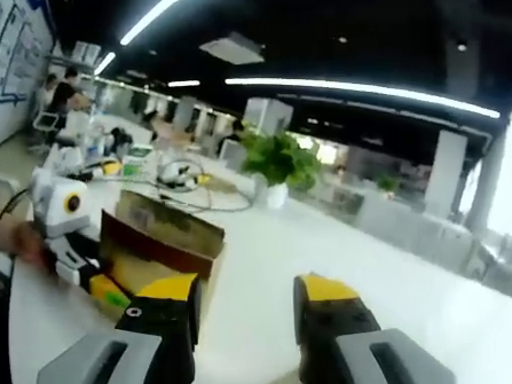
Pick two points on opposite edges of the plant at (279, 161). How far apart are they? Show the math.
True size ≈ 20.0 cm
Edges: (277, 183), (283, 133)
Apparent size = √((283 − 277)² + (183 − 133)²) = 50 px
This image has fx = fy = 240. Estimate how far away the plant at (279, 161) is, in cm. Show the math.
Depth = focal length × true size / apparent size = 240 × 20.0 / 50 = 96.0 cm
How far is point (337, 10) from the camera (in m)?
2.284
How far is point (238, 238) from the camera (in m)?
0.626
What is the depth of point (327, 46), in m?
3.182
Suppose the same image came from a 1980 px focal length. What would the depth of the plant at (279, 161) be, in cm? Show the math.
Depth = focal length × true size / apparent size = 1980 × 20.0 / 50 = 792.0 cm
